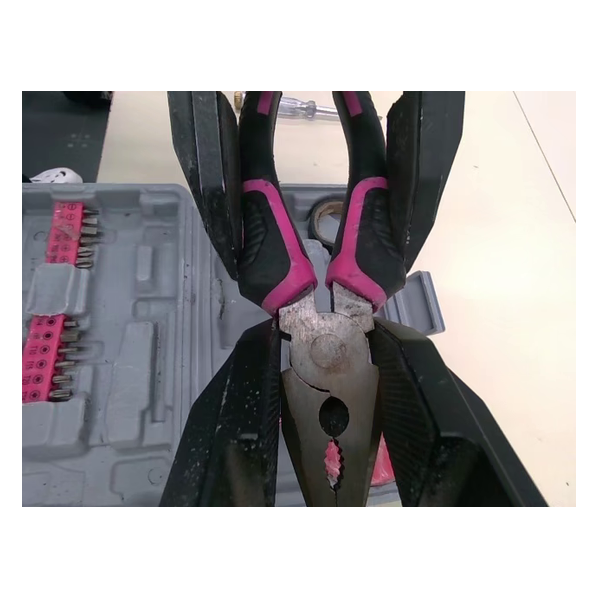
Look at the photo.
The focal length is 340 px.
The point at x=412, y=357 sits seven centimetres from the camera.
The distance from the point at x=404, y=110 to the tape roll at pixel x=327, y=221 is sixteen centimetres.
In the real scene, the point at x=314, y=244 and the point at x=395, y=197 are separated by thirteen centimetres, point to point.
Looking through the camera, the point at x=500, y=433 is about six centimetres away.
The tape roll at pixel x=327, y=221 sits twenty-four centimetres from the camera.
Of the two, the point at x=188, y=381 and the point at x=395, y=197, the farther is the point at x=188, y=381.
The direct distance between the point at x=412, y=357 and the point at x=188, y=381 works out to fourteen centimetres.
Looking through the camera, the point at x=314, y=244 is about twenty-two centimetres away.
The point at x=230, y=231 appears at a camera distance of nine centimetres.
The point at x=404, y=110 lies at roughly eight centimetres from the camera.
